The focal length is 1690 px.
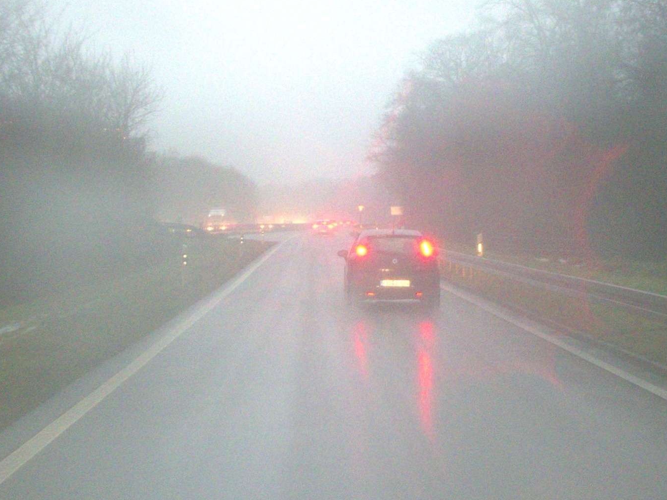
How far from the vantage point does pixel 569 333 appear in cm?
2408

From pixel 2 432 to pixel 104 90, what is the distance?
41.4 metres

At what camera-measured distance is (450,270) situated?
2930cm

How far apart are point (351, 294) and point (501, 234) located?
11927mm

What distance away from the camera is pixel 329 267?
95.9 ft

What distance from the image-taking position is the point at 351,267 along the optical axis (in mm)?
29143

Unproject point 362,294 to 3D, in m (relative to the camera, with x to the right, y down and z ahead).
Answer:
(0.50, 0.77, 29.17)

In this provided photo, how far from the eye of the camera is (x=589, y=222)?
79.6 meters

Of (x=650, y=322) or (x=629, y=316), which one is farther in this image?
(x=629, y=316)

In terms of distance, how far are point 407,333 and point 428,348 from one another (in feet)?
1.52

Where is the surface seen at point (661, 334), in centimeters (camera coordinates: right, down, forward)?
(413, 106, 2130)

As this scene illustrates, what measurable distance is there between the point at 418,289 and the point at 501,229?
38.6 feet

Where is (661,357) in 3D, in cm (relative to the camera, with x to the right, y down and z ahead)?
(368, 120, 1897)

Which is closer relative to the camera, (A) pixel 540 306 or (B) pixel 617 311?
(B) pixel 617 311

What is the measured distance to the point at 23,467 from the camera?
1061cm

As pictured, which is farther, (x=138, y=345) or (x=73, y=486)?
(x=138, y=345)

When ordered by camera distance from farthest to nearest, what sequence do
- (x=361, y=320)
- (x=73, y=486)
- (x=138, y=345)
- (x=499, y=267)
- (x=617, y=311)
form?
(x=499, y=267) > (x=361, y=320) > (x=617, y=311) > (x=138, y=345) > (x=73, y=486)

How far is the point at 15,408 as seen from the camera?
44.4ft

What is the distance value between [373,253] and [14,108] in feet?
54.5

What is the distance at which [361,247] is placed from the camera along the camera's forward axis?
29305 millimetres

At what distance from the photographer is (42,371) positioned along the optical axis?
17.5 m

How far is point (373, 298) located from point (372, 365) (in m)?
1.15

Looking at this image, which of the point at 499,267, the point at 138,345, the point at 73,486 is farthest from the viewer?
the point at 499,267
